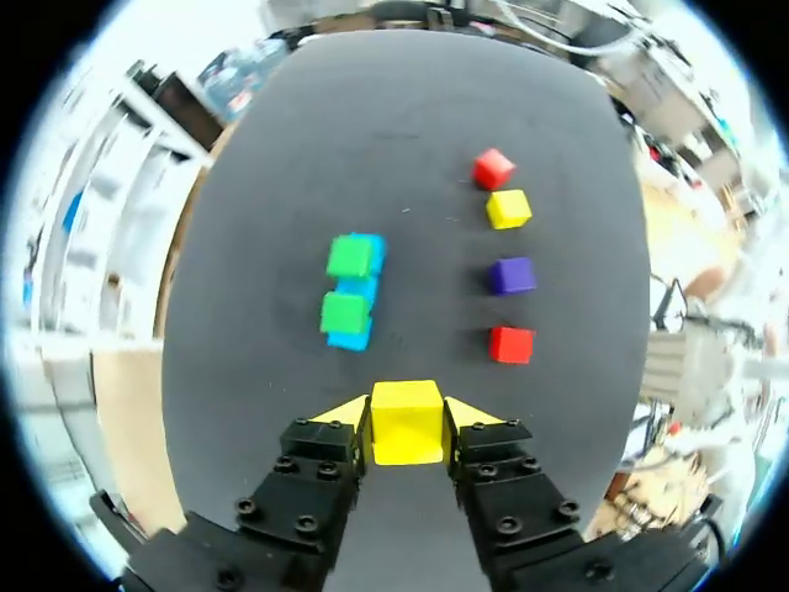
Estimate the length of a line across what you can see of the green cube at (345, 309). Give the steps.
Actual size ≈ 2.9 cm
Endpoints: (344, 332), (346, 293)
Size in pixels = √((346 − 344)² + (332 − 293)²) = 39 px
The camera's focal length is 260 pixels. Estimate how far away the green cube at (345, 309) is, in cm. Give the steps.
Depth = focal length × actual size / size in pixels = 260 × 2.9 / 39 = 19.3 cm
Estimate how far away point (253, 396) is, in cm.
24.7
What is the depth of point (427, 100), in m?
0.28
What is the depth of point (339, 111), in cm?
29.0
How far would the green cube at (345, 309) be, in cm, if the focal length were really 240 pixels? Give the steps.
Depth = focal length × actual size / size in pixels = 240 × 2.9 / 39 = 17.8 cm
